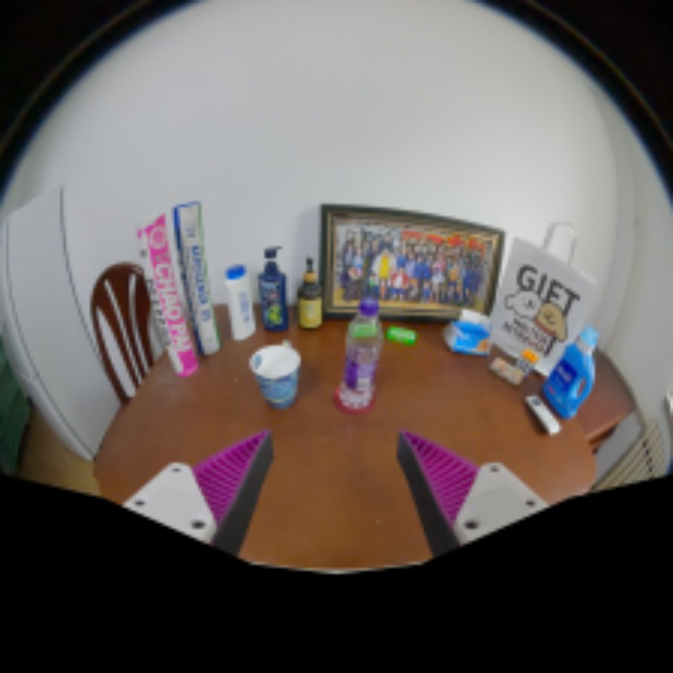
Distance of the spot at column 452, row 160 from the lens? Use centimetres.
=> 61.9 centimetres
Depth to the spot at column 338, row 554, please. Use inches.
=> 11.1 inches
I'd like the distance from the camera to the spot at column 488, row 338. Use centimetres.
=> 67.7 centimetres
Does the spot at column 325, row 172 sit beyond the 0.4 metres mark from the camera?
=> yes
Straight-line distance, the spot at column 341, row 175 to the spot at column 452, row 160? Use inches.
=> 14.0 inches
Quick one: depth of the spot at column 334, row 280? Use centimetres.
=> 76.9 centimetres
